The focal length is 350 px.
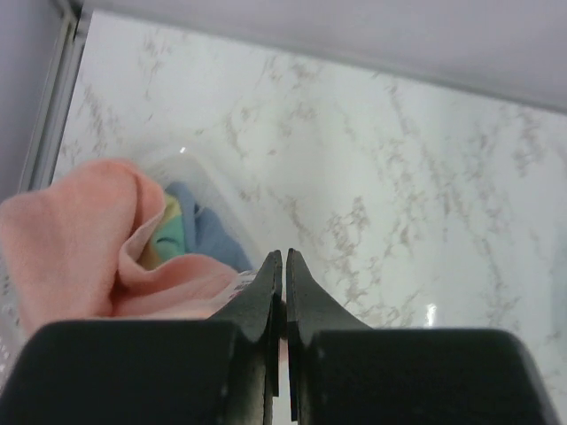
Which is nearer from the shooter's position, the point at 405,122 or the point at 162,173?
the point at 162,173

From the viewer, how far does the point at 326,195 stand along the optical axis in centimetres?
53.0

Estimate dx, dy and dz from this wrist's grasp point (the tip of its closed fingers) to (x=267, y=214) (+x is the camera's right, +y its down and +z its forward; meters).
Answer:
(-0.028, -0.017, 0.360)

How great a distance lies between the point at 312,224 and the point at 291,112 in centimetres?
17.9

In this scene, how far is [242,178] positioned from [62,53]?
320 mm

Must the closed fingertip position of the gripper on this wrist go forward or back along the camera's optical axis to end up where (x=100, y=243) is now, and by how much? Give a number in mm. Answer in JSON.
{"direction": "forward", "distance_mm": 181}

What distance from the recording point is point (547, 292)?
57.8 centimetres

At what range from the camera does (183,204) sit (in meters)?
0.413

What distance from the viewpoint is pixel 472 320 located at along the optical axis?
54.4 cm

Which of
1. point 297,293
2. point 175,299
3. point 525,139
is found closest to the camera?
point 297,293

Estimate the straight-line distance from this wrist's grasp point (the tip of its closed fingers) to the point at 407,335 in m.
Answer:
0.117

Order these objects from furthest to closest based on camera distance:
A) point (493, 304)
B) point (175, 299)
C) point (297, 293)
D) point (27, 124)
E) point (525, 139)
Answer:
point (525, 139) > point (493, 304) > point (27, 124) > point (175, 299) > point (297, 293)

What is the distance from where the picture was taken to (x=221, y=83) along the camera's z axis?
1.729ft

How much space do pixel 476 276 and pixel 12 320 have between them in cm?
65.6

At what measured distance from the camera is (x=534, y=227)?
59.4 centimetres

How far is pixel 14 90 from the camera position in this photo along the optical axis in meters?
0.451

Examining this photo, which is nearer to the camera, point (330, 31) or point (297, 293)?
point (297, 293)

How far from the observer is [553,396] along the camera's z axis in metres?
0.550

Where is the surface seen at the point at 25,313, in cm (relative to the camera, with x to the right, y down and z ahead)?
(-24.1, 9.2, 31.4)

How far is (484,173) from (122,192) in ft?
1.840

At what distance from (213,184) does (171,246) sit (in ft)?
0.503

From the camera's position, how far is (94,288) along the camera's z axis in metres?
0.315

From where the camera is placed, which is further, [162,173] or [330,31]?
[330,31]

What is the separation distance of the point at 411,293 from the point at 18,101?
0.620 meters

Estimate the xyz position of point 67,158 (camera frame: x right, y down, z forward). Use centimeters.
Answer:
(-30.1, -7.5, 46.8)

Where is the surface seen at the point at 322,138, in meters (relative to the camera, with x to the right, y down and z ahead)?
(0.054, -0.118, 0.544)

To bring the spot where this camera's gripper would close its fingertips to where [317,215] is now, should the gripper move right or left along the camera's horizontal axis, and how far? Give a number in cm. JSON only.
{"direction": "right", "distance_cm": 4.5}
